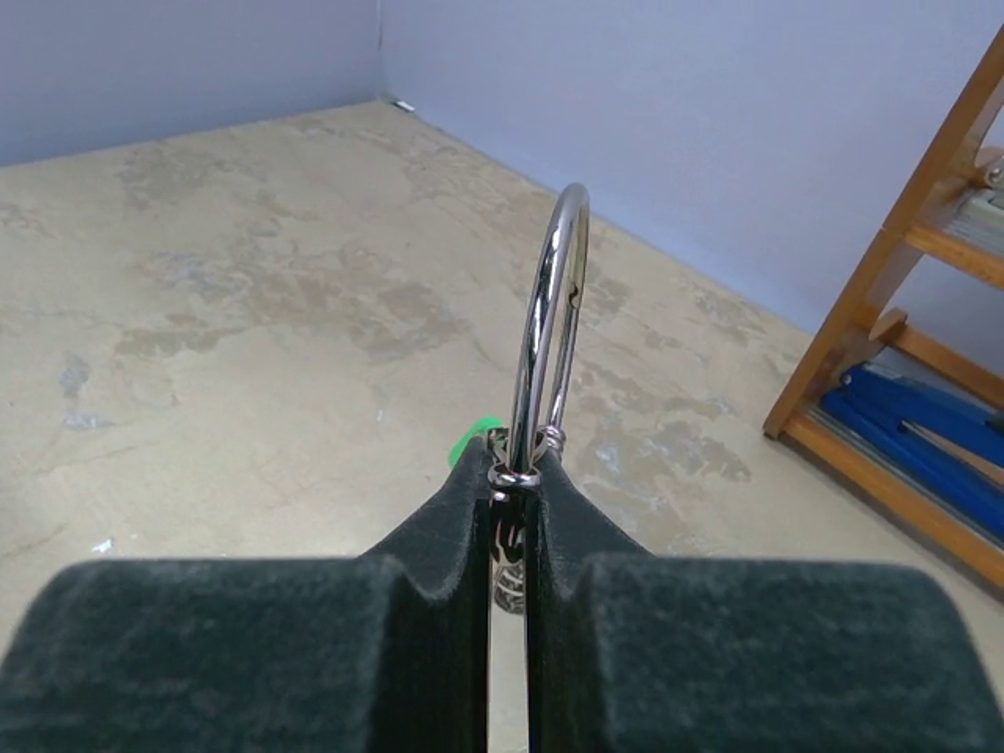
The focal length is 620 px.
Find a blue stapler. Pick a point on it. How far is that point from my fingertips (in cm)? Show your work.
Where the fingertips would meet: pixel (507, 450), depth ≈ 15.0 cm
Blue stapler: pixel (901, 414), depth ≈ 38.7 cm
Ahead = object depth − fingertip depth = 38.7 − 15.0 = 23.7 cm
Right of the fingertips ≈ 24.8 cm
Down from the fingertips ≈ 0.3 cm
Total distance = √(ahead² + right² + down²) = √(23.7² + 24.8² + 0.3²) = 34.3 cm
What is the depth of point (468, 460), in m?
0.126
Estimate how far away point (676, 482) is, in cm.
36.6
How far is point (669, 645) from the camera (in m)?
0.031
